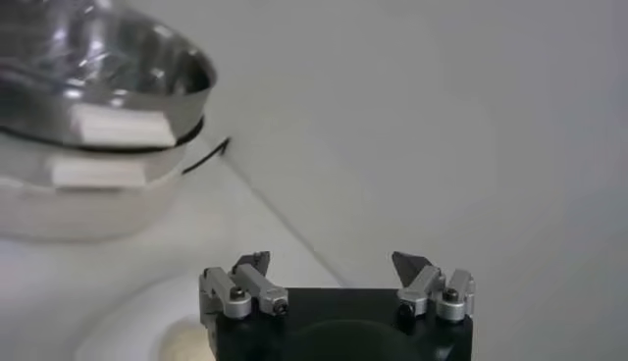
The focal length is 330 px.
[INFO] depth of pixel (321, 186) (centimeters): 57.0
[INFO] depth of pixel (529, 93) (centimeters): 36.3
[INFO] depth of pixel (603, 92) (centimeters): 32.6
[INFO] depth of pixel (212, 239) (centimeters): 46.5
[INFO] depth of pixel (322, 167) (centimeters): 56.4
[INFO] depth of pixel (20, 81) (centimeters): 26.4
